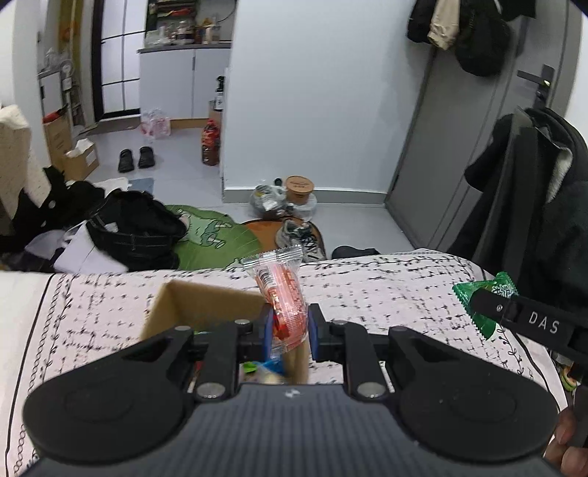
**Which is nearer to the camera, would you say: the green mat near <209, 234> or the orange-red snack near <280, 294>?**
the orange-red snack

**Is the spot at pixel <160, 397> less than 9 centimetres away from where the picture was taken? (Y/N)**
Y

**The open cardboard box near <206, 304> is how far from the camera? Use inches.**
11.0 inches

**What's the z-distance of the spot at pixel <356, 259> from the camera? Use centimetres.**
45.4 centimetres

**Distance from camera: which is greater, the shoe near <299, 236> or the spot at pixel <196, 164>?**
the spot at pixel <196, 164>

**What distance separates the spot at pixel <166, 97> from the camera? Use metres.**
1.898 metres

